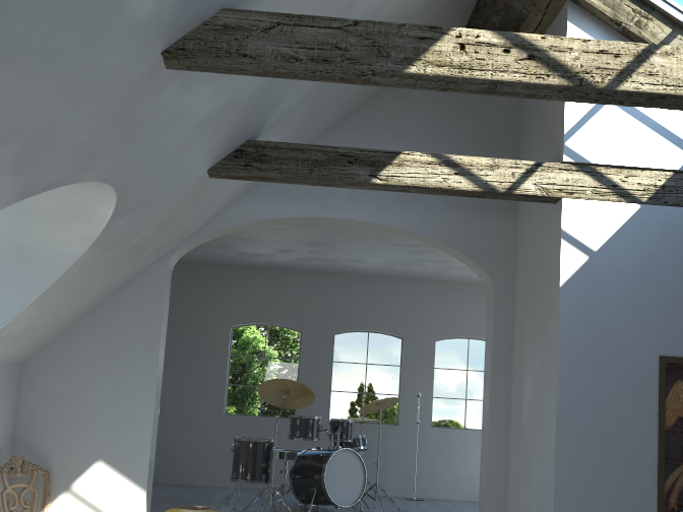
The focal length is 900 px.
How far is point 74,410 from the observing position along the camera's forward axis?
6.84 m

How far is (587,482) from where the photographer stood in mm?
5669

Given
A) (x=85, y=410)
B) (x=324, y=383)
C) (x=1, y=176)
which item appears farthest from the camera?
(x=324, y=383)

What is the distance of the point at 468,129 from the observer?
24.1 feet

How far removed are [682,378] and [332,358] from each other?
685cm

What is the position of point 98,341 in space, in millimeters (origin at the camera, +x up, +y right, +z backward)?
(-659, -1865, -6930)

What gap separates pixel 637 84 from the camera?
13.2ft

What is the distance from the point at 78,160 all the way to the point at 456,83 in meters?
1.82

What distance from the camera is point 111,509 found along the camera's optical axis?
6.73 metres

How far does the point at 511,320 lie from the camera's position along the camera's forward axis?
711 centimetres

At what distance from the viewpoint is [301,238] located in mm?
9949

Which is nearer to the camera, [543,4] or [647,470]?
[647,470]

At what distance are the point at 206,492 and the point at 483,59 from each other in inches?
324

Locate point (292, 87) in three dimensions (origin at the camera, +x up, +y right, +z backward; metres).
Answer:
(1.05, -0.31, -5.65)

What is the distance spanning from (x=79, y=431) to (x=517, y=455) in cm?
330

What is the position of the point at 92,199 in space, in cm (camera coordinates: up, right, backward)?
(32, -142, -520)

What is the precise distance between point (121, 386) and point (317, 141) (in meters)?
2.45

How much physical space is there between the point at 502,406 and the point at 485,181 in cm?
198

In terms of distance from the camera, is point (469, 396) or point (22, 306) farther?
point (469, 396)

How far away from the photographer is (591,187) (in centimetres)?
602

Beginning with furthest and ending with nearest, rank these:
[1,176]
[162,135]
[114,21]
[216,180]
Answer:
[216,180], [162,135], [1,176], [114,21]

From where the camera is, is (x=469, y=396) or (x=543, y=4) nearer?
(x=543, y=4)

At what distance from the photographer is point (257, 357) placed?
39.9 feet
